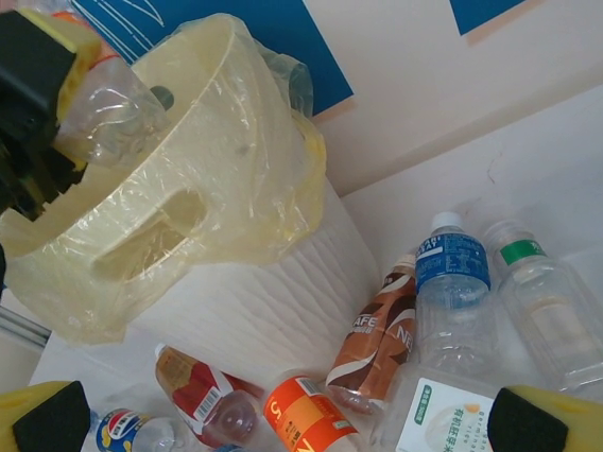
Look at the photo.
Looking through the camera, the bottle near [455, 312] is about 347 mm away.
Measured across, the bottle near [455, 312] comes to 60 mm.
